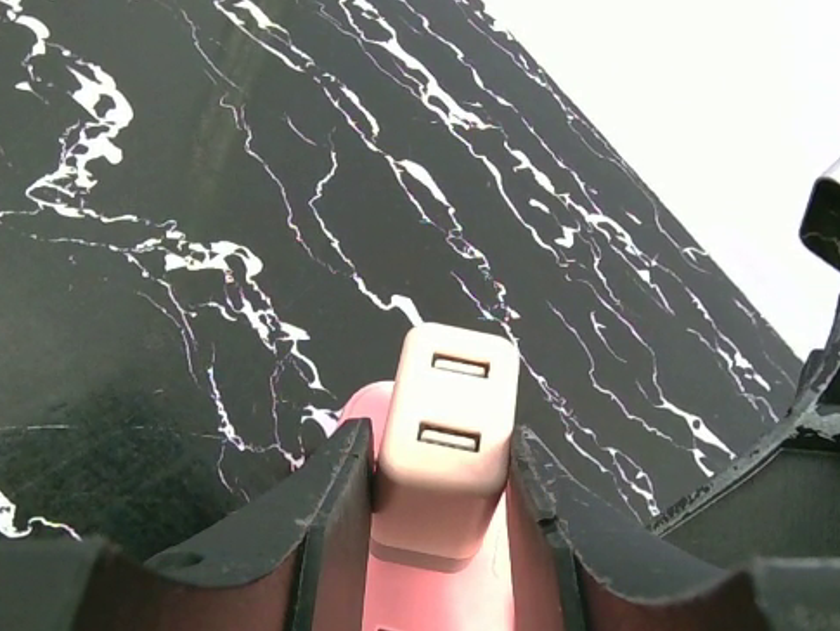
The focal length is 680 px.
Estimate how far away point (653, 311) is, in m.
0.336
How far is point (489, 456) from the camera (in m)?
0.133
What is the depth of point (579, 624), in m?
0.069
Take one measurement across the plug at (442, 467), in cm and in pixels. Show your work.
Physical size ≈ 5.7 cm
Endpoints: (422, 568), (470, 332)
Apparent size = √((470 − 422)² + (568 − 332)²) = 241 px
